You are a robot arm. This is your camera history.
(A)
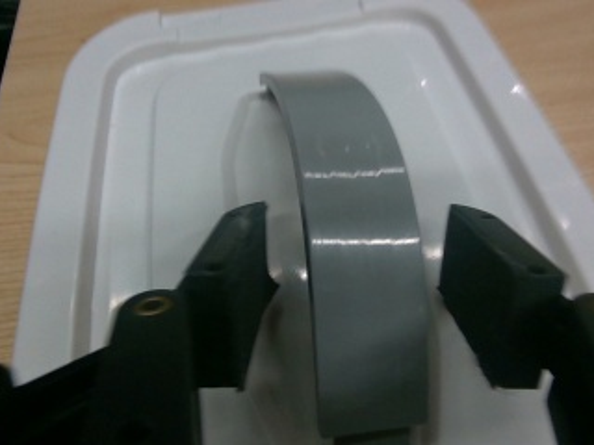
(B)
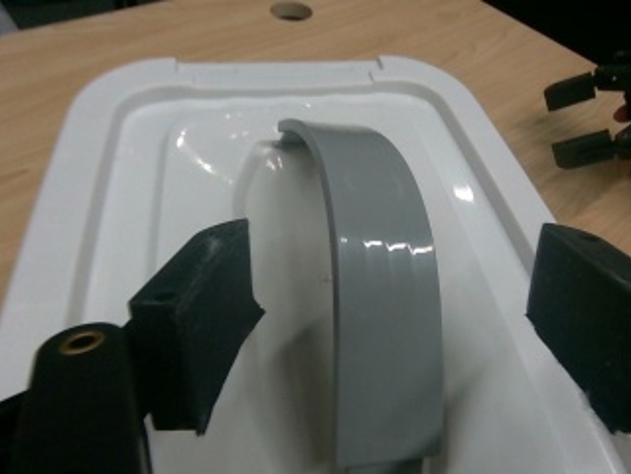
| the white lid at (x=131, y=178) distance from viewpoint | 6.8 inches. |
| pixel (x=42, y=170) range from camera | 13.0 inches. |
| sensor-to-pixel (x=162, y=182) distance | 6.8 inches. |
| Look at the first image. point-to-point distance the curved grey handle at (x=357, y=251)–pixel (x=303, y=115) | 1.4 inches. |
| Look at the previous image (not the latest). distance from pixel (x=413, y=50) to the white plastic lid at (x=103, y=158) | 5.0 inches. |
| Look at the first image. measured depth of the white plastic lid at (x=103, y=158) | 5.9 inches. |
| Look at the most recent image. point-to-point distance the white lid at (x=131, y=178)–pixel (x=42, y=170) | 8.1 inches. |
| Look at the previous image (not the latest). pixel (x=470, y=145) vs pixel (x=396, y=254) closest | Pixel (x=396, y=254). |
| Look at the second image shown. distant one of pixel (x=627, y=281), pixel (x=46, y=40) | Pixel (x=46, y=40). |
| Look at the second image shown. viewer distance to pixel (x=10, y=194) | 12.5 inches. |
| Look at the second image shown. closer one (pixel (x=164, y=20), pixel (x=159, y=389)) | Pixel (x=159, y=389). |
